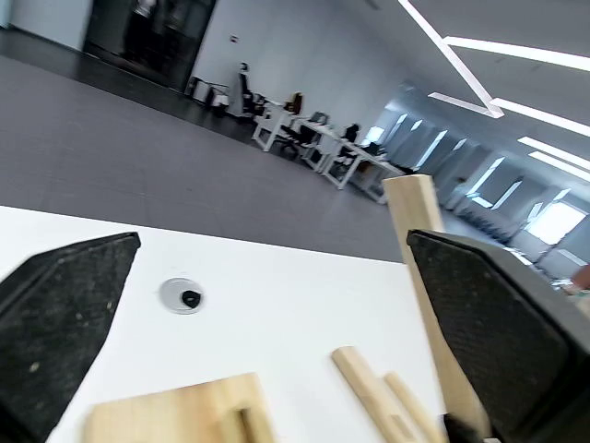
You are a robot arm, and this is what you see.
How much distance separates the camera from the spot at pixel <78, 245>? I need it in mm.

I'd say 70 millimeters.

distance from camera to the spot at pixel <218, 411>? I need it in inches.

Roughly 8.8 inches from the viewpoint.

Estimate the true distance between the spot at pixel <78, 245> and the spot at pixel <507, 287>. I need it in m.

I get 0.098 meters.

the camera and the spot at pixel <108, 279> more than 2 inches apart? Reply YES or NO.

YES.

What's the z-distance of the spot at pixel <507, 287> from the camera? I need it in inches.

I'd say 2.2 inches.

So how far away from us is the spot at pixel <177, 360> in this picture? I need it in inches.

It's roughly 10.5 inches from the lens.

